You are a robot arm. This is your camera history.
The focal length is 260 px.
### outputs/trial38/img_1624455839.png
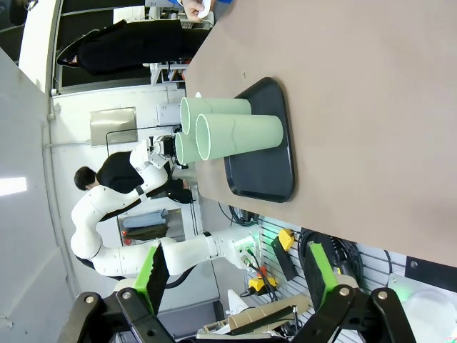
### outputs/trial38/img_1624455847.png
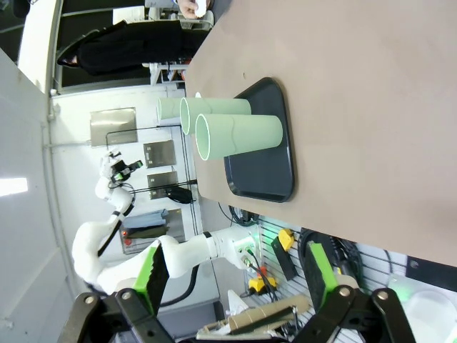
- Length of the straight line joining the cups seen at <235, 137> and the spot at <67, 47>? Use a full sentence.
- The segment joining the cups seen at <235, 137> and the spot at <67, 47> has a length of 2.39 m.
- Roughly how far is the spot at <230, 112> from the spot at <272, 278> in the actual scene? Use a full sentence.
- A straight line from the spot at <230, 112> to the spot at <272, 278> would be 0.65 m long.
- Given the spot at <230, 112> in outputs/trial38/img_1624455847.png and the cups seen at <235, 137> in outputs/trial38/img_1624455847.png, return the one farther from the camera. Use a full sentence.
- Ranking the spot at <230, 112> in outputs/trial38/img_1624455847.png and the cups seen at <235, 137> in outputs/trial38/img_1624455847.png by depth, the farther comes out as the spot at <230, 112> in outputs/trial38/img_1624455847.png.
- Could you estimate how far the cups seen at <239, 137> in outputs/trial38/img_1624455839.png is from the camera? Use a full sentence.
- From where the picture was taken, the cups seen at <239, 137> in outputs/trial38/img_1624455839.png is about 0.46 m away.
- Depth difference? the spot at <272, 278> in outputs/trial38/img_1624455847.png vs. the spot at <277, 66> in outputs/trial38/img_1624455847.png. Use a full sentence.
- From the viewpoint, the spot at <272, 278> in outputs/trial38/img_1624455847.png is farther than the spot at <277, 66> in outputs/trial38/img_1624455847.png by approximately 0.44 m.
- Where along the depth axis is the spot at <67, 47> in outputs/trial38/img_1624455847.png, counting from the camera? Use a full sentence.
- In camera coordinates, the spot at <67, 47> in outputs/trial38/img_1624455847.png has a depth of 1.87 m.
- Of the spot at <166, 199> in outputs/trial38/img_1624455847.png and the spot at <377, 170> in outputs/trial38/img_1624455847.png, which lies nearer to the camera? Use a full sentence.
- Looking at the spot at <166, 199> in outputs/trial38/img_1624455847.png and the spot at <377, 170> in outputs/trial38/img_1624455847.png, what sits nearer the lens is the spot at <377, 170> in outputs/trial38/img_1624455847.png.
